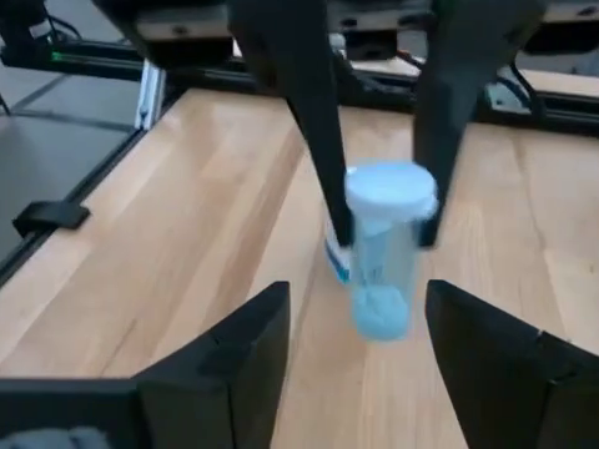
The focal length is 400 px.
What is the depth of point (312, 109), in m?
0.12
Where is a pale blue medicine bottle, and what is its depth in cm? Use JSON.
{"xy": [388, 255], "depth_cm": 12.4}
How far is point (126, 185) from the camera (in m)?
0.40
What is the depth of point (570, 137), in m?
0.48
